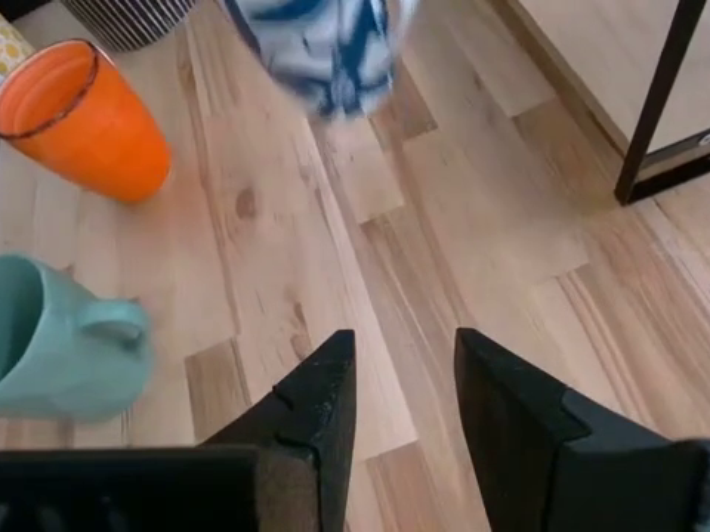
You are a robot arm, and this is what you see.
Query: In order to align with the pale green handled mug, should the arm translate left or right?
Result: left
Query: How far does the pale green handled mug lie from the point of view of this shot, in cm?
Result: roughly 23.5 cm
